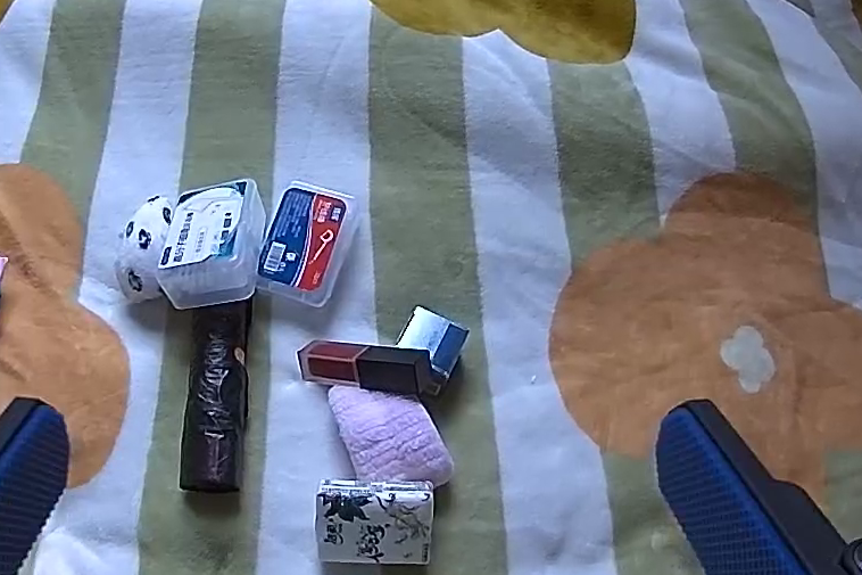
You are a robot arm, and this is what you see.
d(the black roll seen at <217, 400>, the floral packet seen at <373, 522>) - 5 inches
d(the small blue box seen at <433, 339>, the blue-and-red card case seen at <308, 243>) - 4 inches
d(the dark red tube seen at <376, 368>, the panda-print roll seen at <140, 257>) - 7 inches
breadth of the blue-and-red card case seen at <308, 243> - 2 inches
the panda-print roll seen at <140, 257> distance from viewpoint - 17 inches
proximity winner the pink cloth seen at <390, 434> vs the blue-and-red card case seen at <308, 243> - the pink cloth
